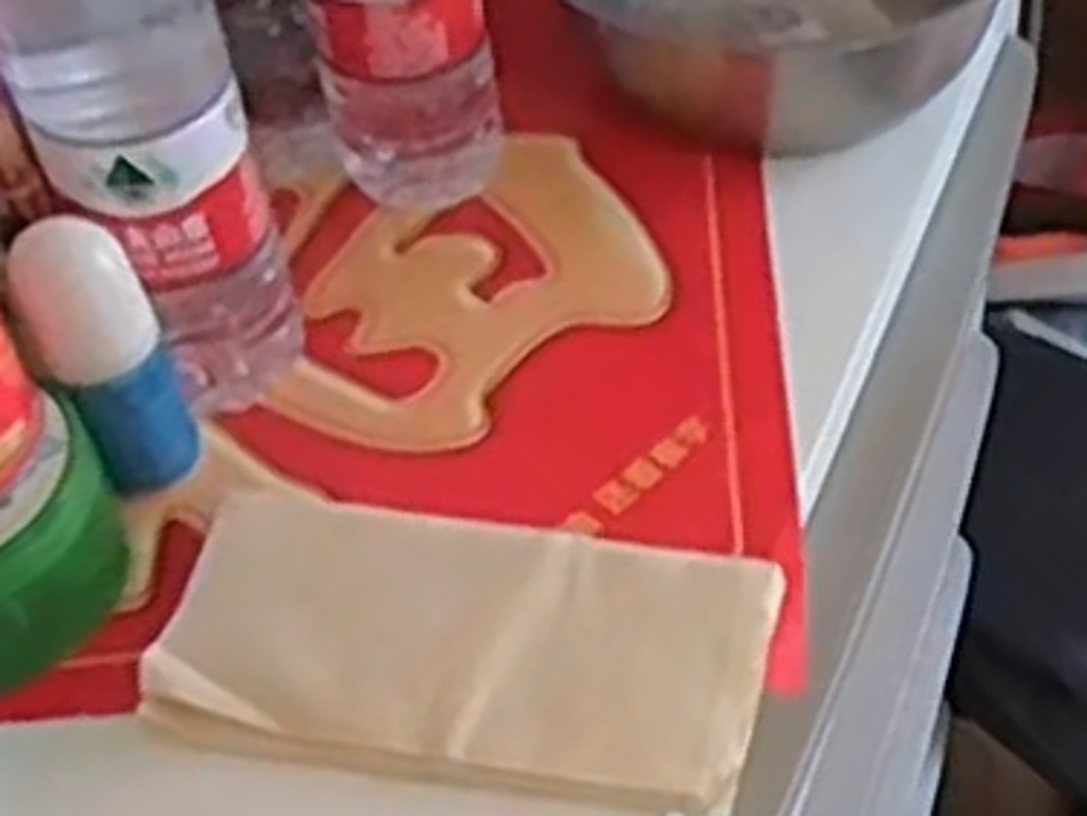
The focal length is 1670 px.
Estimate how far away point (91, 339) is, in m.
0.508
